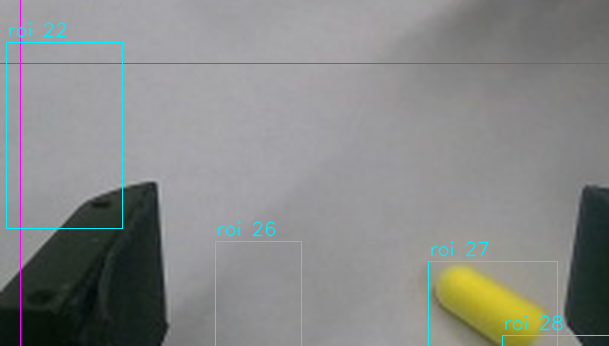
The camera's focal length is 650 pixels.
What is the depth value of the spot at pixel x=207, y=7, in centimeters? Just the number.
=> 18.0
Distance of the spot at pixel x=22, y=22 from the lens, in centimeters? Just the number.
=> 15.8
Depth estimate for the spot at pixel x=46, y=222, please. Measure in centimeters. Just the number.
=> 13.4
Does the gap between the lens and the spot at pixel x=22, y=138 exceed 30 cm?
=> no
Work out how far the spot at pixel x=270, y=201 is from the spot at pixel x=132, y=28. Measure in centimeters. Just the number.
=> 5.8
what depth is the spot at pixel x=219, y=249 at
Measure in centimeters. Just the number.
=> 14.3
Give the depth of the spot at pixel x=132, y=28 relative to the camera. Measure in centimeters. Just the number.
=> 16.8
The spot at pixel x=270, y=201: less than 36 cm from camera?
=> yes
